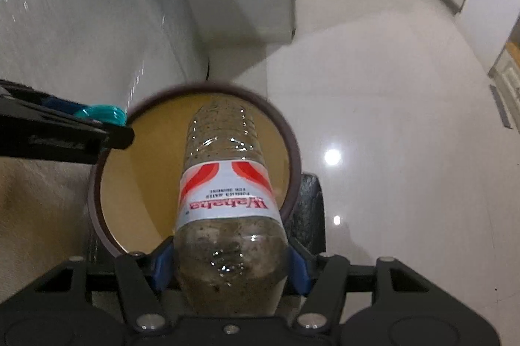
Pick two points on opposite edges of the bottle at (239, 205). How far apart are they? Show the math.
True size ≈ 4.7 cm
Opposite edges: (178, 208), (276, 204)
Size in the image = √((276 − 178)² + (208 − 204)²) = 98 px
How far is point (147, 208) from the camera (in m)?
0.426
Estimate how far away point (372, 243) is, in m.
0.700
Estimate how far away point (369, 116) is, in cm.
87.5
